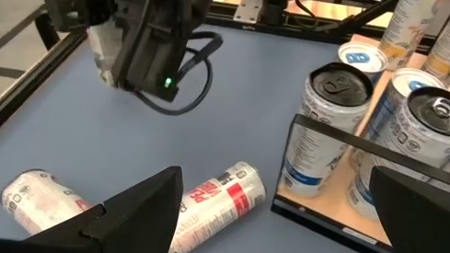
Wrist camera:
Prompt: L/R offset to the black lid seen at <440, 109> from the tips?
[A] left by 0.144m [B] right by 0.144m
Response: B

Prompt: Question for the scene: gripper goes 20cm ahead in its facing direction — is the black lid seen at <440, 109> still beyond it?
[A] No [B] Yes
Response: A

